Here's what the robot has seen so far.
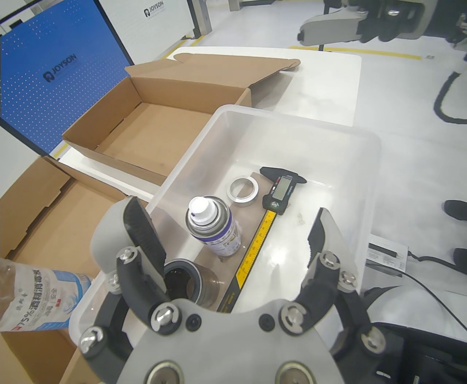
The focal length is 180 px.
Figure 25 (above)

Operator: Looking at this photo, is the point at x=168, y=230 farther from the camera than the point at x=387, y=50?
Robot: no
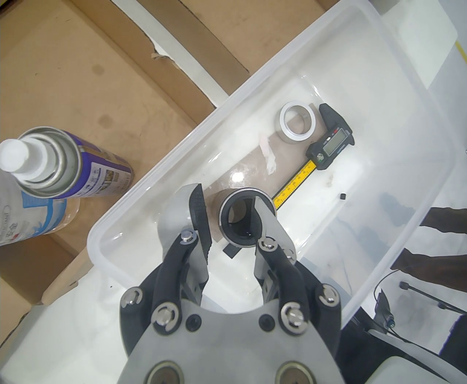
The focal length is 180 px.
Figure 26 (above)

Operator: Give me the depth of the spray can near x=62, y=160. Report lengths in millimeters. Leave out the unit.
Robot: 95
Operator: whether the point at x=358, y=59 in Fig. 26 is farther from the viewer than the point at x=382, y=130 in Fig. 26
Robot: no
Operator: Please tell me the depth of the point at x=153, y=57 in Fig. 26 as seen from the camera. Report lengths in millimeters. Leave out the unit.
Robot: 140
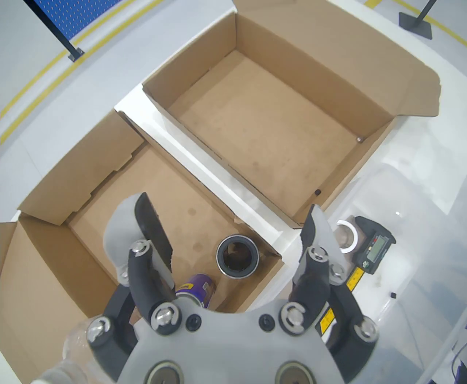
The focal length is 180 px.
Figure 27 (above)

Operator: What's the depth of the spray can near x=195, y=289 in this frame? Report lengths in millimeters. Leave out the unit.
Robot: 196
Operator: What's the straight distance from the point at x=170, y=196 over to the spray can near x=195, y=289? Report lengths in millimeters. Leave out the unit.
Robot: 155
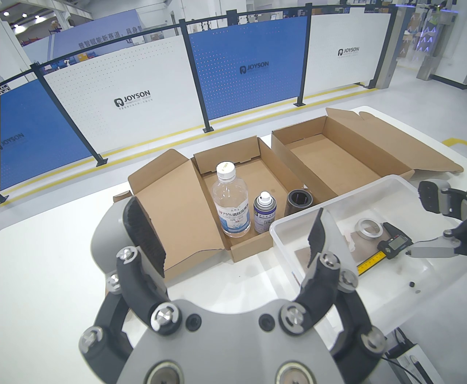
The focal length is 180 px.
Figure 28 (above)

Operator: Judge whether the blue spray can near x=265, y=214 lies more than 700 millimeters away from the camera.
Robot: no
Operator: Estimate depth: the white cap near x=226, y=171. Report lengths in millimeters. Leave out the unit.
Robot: 274
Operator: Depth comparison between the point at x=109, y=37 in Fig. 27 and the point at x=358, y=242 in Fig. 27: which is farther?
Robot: point at x=109, y=37 in Fig. 27
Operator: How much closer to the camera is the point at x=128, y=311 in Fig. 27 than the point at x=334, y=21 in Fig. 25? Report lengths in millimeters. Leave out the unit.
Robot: 50
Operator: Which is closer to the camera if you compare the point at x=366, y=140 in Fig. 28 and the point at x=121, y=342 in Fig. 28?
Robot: point at x=121, y=342 in Fig. 28
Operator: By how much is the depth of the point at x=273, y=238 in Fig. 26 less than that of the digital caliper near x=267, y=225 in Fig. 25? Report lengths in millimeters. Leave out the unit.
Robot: 137
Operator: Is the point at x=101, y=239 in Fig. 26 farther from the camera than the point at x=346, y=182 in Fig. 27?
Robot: no
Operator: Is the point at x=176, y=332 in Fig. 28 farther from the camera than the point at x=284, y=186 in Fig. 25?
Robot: no
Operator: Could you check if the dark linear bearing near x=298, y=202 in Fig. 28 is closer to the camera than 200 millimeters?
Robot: no
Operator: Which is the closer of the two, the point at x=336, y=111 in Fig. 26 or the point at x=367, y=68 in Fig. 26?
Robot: point at x=367, y=68 in Fig. 26
